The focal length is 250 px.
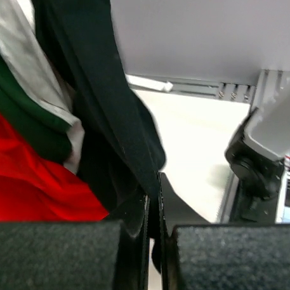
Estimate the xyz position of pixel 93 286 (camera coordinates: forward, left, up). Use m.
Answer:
(0.030, 0.006, -0.017)

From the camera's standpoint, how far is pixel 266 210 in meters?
0.391

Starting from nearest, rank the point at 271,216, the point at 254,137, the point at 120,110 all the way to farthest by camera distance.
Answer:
the point at 120,110 → the point at 254,137 → the point at 271,216

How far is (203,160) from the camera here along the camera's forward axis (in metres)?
0.490

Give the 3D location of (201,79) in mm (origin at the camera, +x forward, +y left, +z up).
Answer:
(672, -156, 178)

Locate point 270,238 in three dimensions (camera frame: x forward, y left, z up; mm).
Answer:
(32, -17, -13)

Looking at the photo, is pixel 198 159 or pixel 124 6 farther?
pixel 124 6

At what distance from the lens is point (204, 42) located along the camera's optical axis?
590 mm

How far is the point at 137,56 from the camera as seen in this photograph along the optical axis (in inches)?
28.05

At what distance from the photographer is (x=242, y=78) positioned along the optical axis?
24.14 inches

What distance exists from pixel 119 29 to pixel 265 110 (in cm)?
51.9

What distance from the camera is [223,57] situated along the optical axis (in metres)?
0.601

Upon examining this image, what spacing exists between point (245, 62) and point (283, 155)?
14.68 inches

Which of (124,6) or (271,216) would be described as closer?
(271,216)

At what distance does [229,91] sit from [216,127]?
13.1cm

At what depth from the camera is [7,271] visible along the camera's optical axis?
31 millimetres

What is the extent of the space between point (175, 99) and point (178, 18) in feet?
0.608

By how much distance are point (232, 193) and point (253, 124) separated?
0.583 feet

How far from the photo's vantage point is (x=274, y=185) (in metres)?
0.362

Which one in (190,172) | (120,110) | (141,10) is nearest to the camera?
(120,110)

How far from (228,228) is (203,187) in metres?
0.440

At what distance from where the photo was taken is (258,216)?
38.9 centimetres
